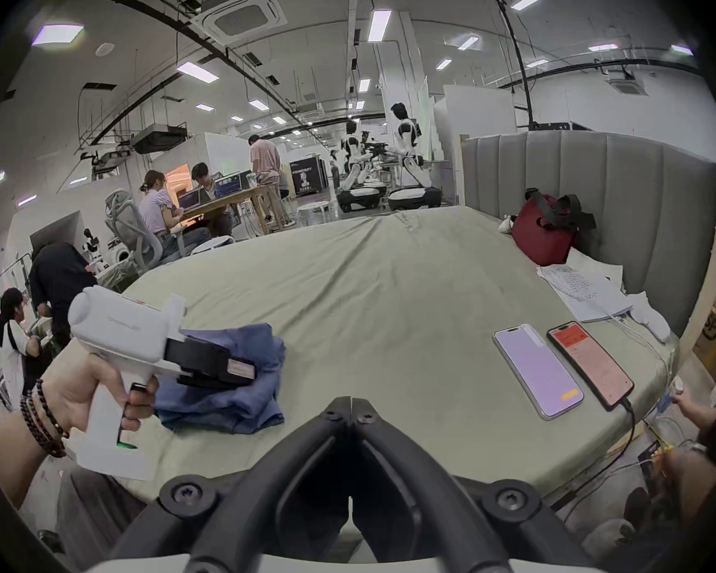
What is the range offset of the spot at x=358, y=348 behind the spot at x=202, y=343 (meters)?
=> About 0.123 meters
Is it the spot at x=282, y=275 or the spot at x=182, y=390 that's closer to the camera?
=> The spot at x=182, y=390
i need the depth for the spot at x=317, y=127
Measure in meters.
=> About 6.411 meters
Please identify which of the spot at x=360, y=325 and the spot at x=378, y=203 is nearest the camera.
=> The spot at x=360, y=325
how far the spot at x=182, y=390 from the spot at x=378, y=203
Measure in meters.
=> About 3.862 meters
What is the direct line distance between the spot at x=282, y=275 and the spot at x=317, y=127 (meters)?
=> About 7.800 meters
